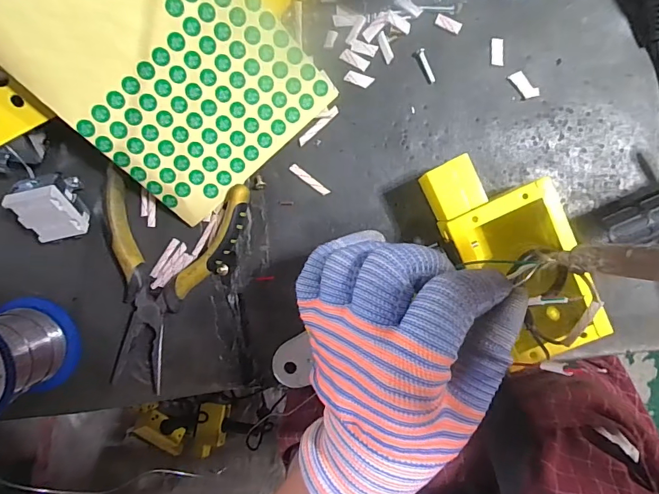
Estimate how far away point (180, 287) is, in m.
0.28
